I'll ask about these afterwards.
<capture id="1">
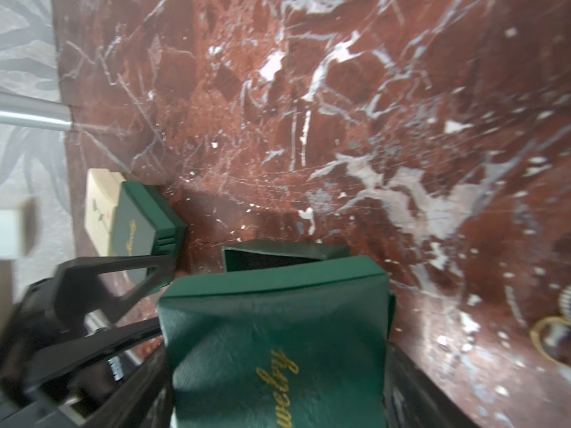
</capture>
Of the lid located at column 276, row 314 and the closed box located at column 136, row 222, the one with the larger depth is the closed box.
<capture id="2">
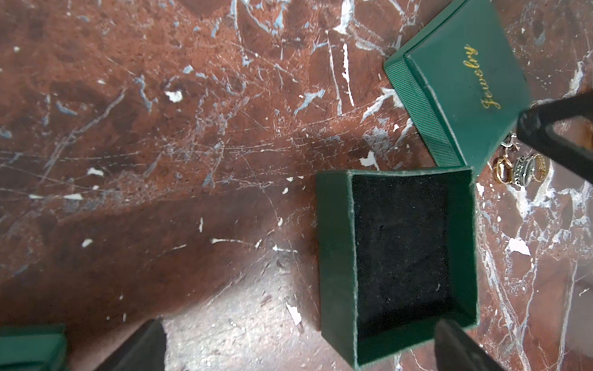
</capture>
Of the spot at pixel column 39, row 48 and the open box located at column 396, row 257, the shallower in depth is the spot at pixel column 39, row 48.
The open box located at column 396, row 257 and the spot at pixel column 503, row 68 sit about 0.137 m from each other.
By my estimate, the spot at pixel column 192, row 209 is 0.137 m from the camera.
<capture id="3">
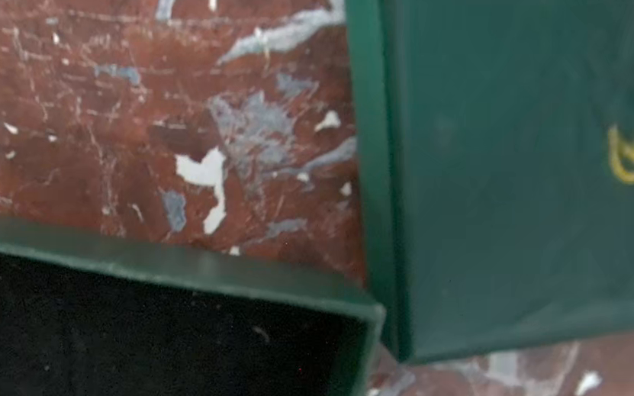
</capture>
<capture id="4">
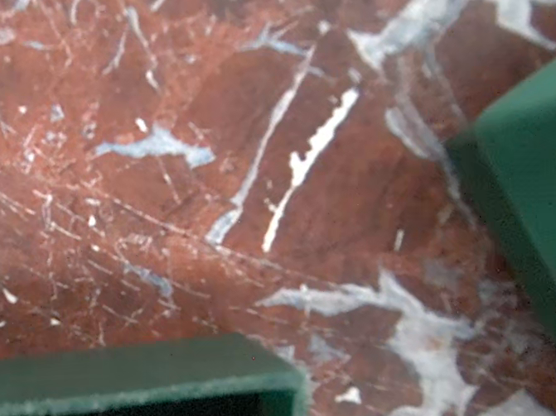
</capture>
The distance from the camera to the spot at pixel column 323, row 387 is 0.117 m.
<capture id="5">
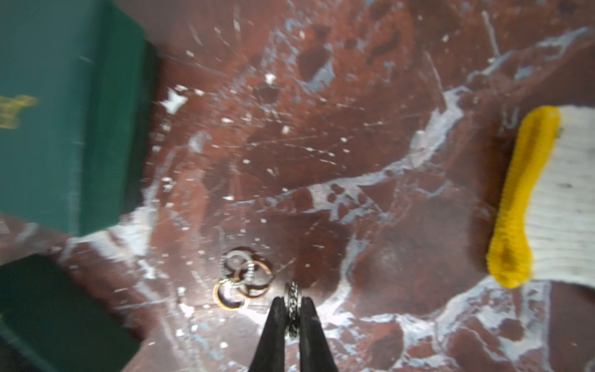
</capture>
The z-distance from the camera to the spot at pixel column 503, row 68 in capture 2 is 0.191 m.
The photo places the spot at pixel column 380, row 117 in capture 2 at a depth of 0.179 m.
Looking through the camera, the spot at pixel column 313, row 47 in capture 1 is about 0.151 m away.
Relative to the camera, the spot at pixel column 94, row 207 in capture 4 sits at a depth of 0.102 m.
